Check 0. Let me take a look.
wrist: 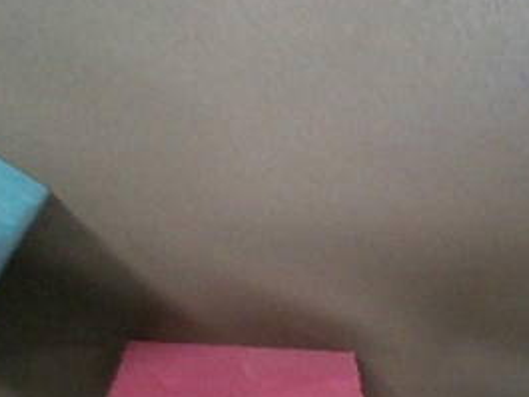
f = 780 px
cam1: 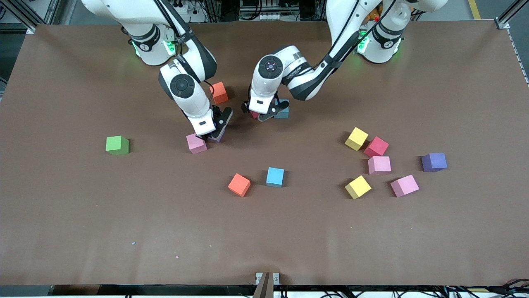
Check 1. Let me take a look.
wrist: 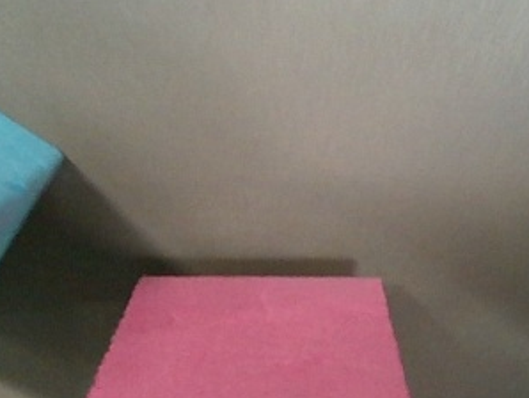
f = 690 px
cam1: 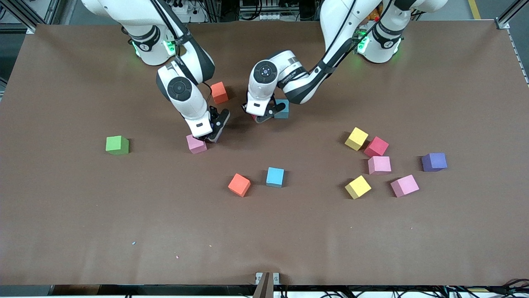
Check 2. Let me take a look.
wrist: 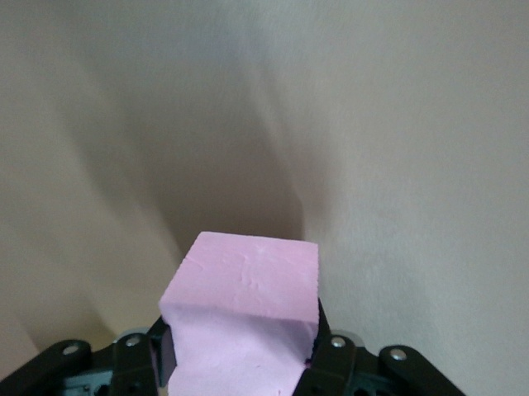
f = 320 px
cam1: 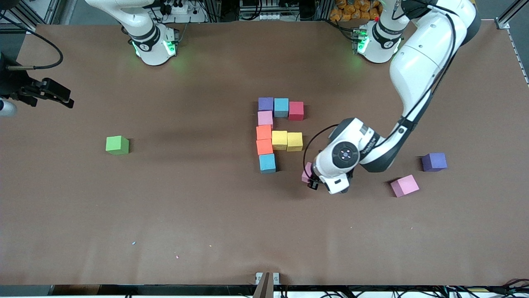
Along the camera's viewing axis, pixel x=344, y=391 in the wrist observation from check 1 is 12.3 cm out.
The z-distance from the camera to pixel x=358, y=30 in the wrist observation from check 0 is 17.5 cm.
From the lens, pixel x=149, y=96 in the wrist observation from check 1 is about 16.7 cm away.
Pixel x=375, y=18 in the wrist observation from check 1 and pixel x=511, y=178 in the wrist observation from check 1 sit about 5.2 cm from each other.
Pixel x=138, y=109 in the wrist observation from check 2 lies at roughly 18.0 cm from the camera.
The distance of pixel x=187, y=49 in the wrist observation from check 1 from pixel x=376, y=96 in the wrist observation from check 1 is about 4.6 cm.
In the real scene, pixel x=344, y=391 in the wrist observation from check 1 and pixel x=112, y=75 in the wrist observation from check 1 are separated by 9.2 cm, point to point.
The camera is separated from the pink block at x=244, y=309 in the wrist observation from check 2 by 11.6 cm.
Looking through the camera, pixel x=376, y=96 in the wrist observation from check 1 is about 16.5 cm away.
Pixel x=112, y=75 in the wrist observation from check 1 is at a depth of 16.6 cm.
